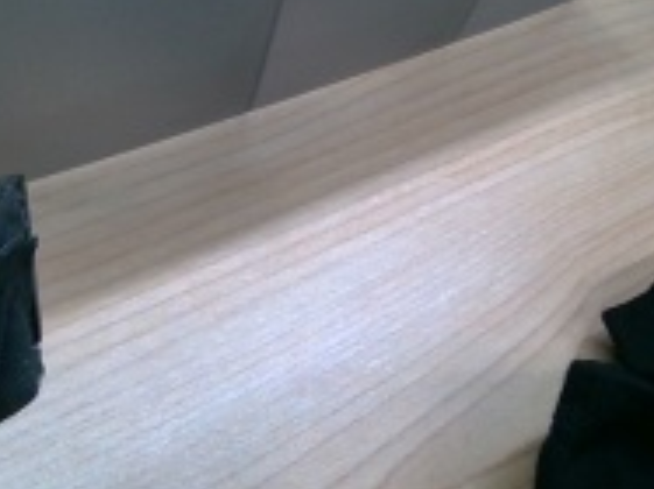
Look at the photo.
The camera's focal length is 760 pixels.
Q1. What depth does the camera see pixel (78, 246) at?
A1. 6.5 in

Q2. 8.5 in — is pixel (379, 365) closer than that to the camera? True or false?
A2. true

Q3. What's the depth of pixel (302, 179) in this frame?
A3. 7.5 in

Q4. From where this photo was taken, how far away is pixel (253, 36)?
A4. 6.7 in

Q5. How far is pixel (169, 256) from where the picture was taken?
A5. 6.6 in

Q6. In terms of distance from the camera, does pixel (634, 61) exceed pixel (456, 476)? True or false?
A6. true

Q7. Calculate the distance from pixel (634, 61) to pixel (253, 36).
A7. 5.7 in

